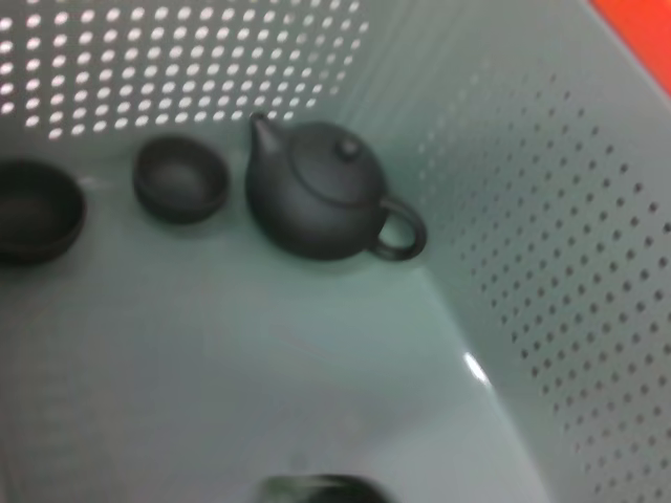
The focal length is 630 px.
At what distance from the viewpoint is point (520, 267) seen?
1.033 ft

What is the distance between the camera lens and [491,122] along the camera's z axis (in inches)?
12.21

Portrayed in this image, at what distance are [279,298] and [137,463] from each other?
0.344 feet

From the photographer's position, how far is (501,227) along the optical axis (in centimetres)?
31.9

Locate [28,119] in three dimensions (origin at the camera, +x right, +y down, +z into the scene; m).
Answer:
(-0.134, -0.058, 0.274)

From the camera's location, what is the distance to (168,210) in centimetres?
31.0

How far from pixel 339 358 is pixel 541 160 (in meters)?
0.136

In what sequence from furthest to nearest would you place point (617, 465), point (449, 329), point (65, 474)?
point (449, 329)
point (617, 465)
point (65, 474)

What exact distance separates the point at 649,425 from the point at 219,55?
251 millimetres

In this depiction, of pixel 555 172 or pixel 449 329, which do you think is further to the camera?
pixel 449 329

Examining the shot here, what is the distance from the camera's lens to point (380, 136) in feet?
1.205

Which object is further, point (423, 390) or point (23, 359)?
point (423, 390)

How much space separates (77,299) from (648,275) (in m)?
0.245

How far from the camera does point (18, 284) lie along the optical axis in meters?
0.277

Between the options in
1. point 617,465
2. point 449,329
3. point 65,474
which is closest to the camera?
point 65,474

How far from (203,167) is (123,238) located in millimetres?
55

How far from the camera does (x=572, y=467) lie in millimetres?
309

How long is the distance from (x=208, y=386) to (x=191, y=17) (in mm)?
159

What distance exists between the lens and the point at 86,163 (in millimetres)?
310

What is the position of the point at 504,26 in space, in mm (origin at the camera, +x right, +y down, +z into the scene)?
(74, -104, 291)

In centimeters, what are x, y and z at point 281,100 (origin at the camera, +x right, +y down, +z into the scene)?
(-3.2, -8.2, 33.6)

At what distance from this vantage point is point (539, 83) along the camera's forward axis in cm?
28.4

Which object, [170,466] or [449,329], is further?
[449,329]
